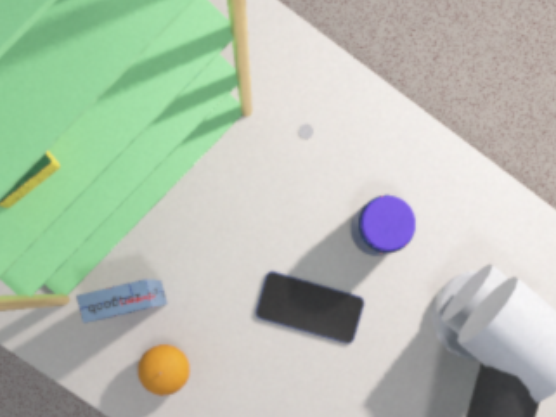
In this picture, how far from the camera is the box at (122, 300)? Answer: That's 40.0 in.
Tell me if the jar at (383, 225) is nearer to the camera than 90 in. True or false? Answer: True.
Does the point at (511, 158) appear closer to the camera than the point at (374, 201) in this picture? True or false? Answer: False.
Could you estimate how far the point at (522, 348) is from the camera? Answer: 33.8 in, roughly.
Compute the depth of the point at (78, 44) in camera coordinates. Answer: Its depth is about 25.8 in.
